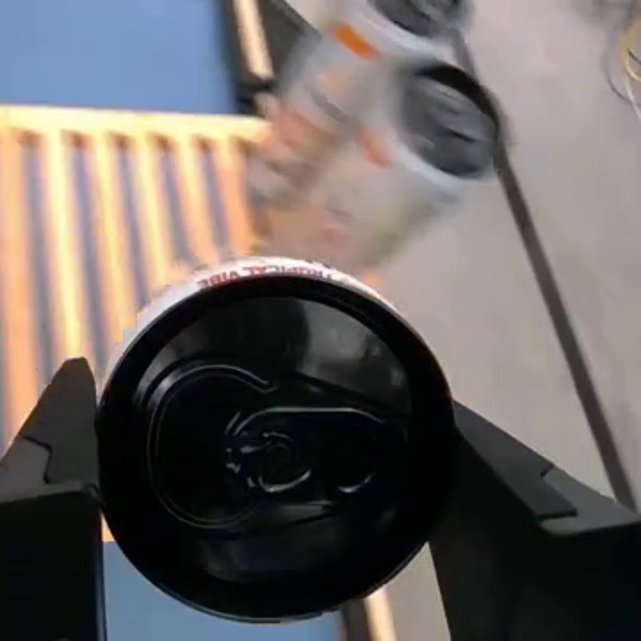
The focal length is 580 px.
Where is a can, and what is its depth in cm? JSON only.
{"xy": [401, 171], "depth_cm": 22.5}
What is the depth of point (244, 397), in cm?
8.9
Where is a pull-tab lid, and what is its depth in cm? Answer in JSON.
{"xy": [278, 426], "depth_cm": 9.0}
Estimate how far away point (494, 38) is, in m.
2.07
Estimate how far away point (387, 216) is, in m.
0.25
